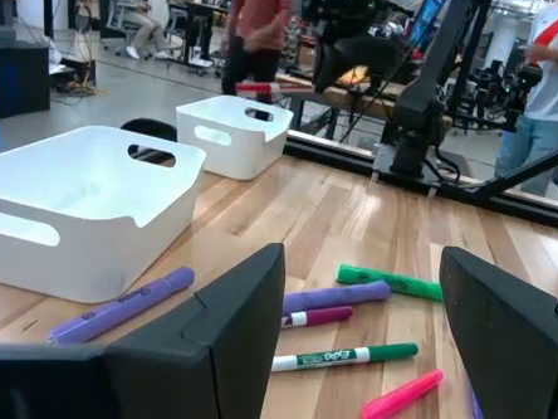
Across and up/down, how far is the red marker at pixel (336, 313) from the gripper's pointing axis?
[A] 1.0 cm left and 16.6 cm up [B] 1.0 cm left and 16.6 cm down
[B]

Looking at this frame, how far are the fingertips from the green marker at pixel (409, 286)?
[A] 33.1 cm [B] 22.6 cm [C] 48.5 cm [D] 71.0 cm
[A]

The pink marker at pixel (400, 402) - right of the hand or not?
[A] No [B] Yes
[B]

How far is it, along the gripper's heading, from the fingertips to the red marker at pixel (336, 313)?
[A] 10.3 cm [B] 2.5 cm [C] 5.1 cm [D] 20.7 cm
[D]

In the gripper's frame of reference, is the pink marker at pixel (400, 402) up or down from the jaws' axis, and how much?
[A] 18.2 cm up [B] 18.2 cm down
[B]

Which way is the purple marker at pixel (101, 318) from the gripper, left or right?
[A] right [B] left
[B]

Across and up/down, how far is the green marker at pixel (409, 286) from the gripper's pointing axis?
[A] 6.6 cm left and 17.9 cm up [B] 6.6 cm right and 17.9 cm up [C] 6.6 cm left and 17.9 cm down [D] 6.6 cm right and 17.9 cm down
[D]

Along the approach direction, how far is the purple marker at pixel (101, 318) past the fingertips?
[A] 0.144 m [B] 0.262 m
[A]

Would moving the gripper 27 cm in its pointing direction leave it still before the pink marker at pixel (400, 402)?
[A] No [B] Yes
[A]

